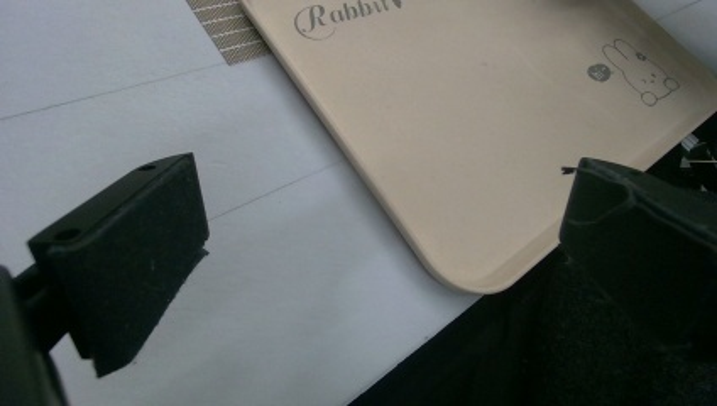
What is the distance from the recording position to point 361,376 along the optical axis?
0.166m

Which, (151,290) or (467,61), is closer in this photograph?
(151,290)

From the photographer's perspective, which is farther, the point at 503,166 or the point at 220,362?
the point at 503,166

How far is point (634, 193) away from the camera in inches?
2.67

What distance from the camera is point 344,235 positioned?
195mm

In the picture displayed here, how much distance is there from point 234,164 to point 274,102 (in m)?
0.051

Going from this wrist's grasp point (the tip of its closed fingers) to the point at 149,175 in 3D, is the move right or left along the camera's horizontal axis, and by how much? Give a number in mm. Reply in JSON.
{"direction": "left", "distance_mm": 48}

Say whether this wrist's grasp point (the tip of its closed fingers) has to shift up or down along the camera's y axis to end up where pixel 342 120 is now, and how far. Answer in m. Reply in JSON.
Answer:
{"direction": "up", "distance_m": 0.046}

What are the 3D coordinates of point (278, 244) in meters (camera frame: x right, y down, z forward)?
(-0.040, 0.021, 0.184)

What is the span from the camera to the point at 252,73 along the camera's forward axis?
8.99 inches

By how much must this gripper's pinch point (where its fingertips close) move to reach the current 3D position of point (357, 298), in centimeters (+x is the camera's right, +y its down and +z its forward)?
(-0.5, 5.2, 7.4)

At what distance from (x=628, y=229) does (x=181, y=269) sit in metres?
0.091

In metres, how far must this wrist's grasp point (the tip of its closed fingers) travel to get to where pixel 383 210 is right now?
0.101

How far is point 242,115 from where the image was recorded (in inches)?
8.37

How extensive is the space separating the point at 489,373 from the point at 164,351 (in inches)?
6.07

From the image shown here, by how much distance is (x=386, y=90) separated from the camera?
0.247 m

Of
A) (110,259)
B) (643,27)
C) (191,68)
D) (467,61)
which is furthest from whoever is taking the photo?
(643,27)

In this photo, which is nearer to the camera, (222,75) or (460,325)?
(460,325)

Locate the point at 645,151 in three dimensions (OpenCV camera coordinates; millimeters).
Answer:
(228, -41, 290)

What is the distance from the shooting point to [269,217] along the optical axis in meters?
0.189

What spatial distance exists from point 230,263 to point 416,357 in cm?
10.0

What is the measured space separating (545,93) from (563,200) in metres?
0.097

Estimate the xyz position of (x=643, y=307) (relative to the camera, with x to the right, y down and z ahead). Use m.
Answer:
(0.052, 0.019, 0.067)

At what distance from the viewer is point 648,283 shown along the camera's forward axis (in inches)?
2.57

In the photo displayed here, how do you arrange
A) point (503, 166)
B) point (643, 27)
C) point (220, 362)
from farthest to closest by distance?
point (643, 27) → point (503, 166) → point (220, 362)

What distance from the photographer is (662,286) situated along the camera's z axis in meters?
0.063

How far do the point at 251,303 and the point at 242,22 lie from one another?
18.6 cm
